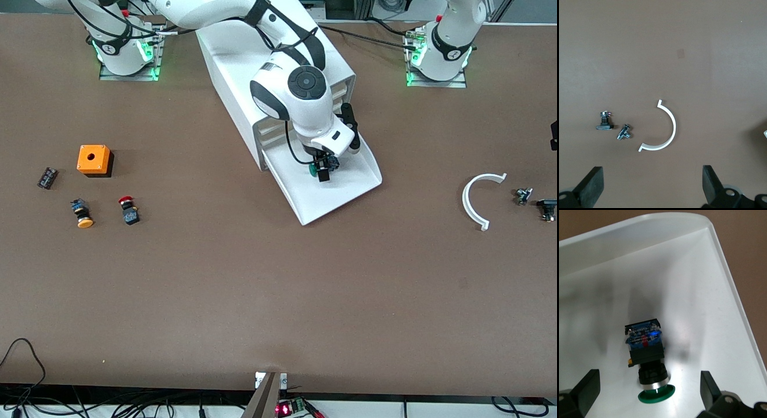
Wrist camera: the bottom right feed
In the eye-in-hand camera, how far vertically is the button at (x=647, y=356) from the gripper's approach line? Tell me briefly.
Looks like 16 mm up.
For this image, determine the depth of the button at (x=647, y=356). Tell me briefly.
Estimated at 168 mm.
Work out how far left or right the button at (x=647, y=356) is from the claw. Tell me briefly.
It's 4 mm left.
